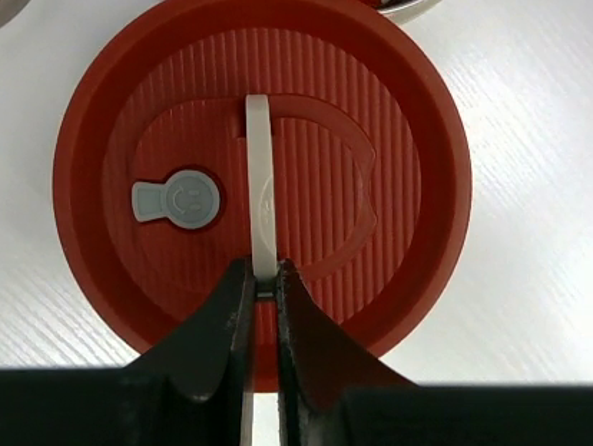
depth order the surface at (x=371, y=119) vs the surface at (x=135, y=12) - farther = the surface at (x=135, y=12)
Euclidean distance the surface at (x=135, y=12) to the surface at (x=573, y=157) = 21 cm
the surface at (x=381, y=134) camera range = 16 cm
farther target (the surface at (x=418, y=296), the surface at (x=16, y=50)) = the surface at (x=16, y=50)
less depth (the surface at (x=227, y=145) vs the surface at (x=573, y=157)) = the surface at (x=227, y=145)
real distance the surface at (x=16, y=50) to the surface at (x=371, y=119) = 15 cm
